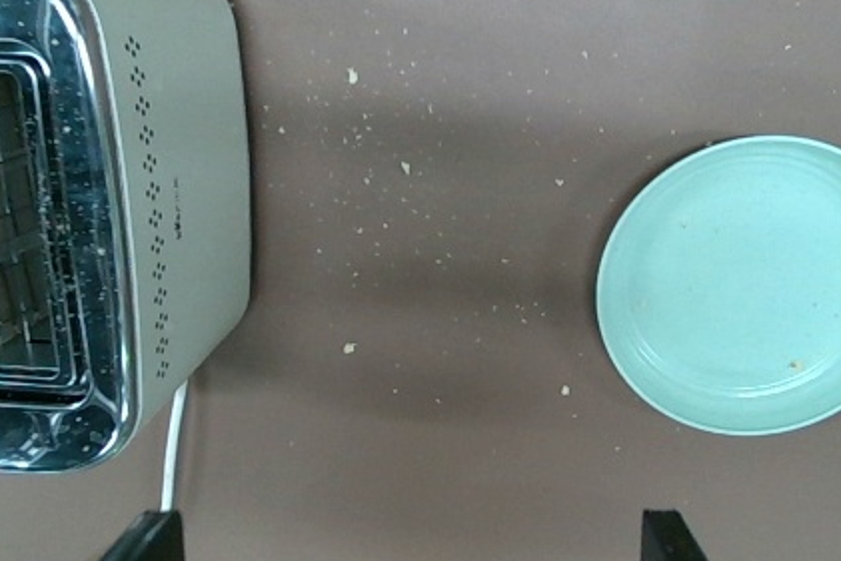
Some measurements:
the silver toaster at pixel [38, 204] along-axis distance ahead of gripper ... 0.170 meters
claw alignment to the silver toaster at pixel [38, 204] ... 0.171 meters to the left, 0.060 meters up
